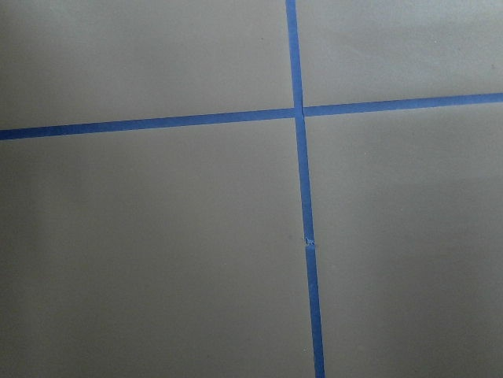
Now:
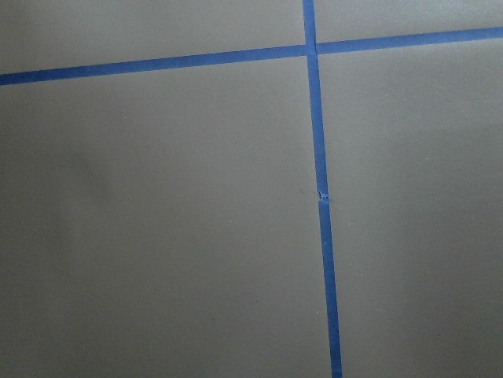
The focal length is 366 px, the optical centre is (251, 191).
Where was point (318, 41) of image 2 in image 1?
[305, 105]
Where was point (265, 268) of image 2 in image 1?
[256, 308]
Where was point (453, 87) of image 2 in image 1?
[423, 146]
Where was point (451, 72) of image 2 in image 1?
[421, 134]
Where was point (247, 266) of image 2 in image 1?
[240, 306]
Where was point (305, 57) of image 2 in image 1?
[293, 119]
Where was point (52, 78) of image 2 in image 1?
[66, 133]
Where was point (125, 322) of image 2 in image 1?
[125, 359]
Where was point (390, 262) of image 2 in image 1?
[370, 303]
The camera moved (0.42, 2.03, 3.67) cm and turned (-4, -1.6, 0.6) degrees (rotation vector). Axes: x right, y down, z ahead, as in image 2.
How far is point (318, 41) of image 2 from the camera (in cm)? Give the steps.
Match in image 1: (305, 105)
Lens distortion: small
Without the rotation = (305, 105) rotated by (4, 1.6, -0.6) degrees = (316, 76)
Parallax in y = 76 − 41 = 35 px
Pixels from centre = 76 − 191 = -115 px
Depth = (focal length × move down − pixels from centre × move ahead) ÷ parallax = (366 × 2.03 − (-115) × 3.67) ÷ 35 = (742.98 − (-422.05)) ÷ 35 = 1165.03 ÷ 35 = 33.3 cm
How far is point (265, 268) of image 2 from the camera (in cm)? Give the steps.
Match in image 1: (256, 308)
Lens distortion: small
Without the rotation = (256, 308) rotated by (4, 1.6, -0.6) degrees = (267, 280)
Parallax in y = 280 − 268 = 12 px
Pixels from centre = 280 − 191 = 89 px
Depth = (focal length × move down − pixels from centre × move ahead) ÷ parallax = (366 × 2.03 − 89 × 3.67) ÷ 12 = (742.98 − 326.63) ÷ 12 = 416.35 ÷ 12 = 34.7 cm
